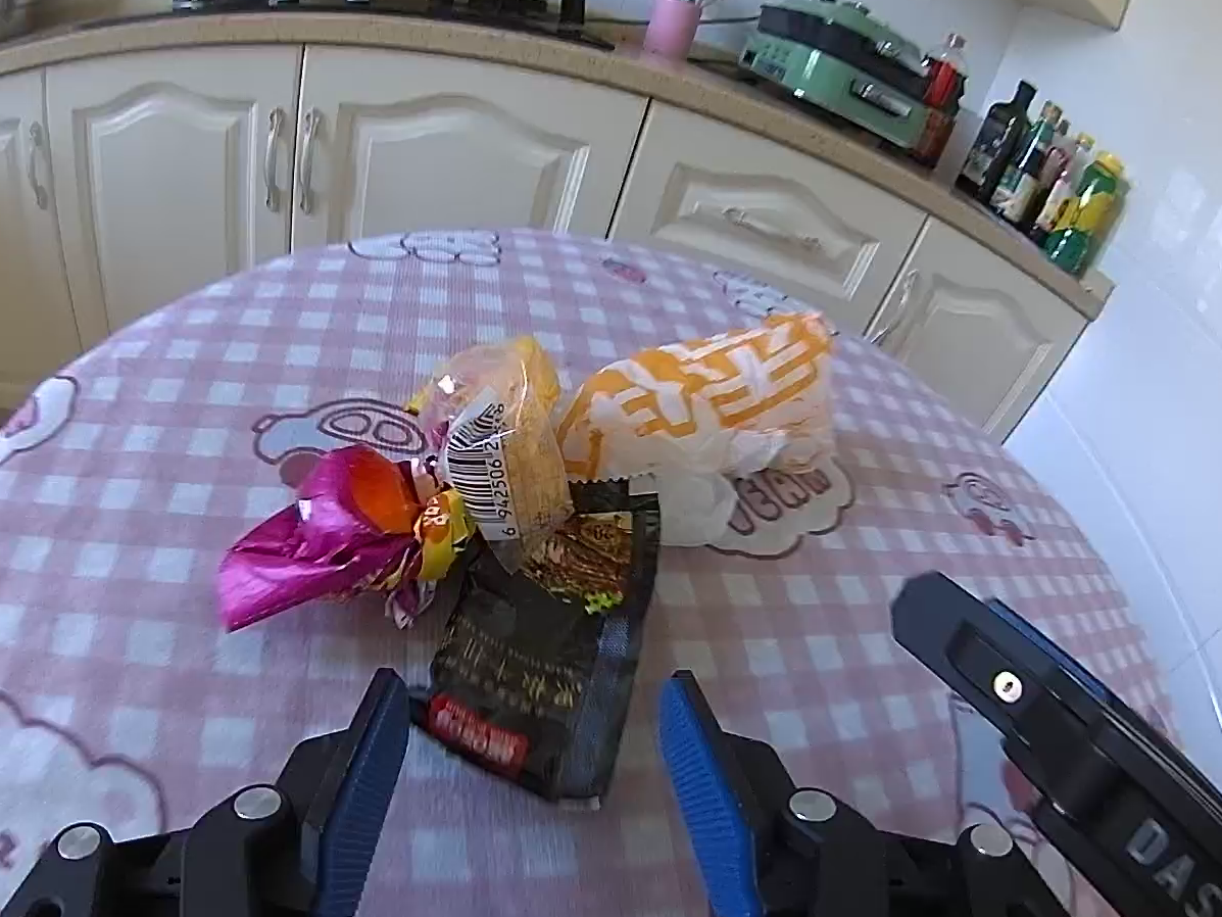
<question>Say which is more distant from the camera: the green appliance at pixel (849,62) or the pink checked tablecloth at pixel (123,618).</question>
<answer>The farther one is the green appliance.</answer>
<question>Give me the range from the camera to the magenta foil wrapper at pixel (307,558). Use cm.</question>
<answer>Its depth is about 13.8 cm.</answer>
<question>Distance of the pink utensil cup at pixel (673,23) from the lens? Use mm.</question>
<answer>Close to 799 mm.</answer>
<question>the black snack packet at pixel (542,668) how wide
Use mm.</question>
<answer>I'd estimate 45 mm.</answer>
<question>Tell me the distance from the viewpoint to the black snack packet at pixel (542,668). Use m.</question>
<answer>About 0.143 m.</answer>
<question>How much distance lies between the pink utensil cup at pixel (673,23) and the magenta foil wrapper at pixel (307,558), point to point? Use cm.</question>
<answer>It comes to 112.2 cm.</answer>
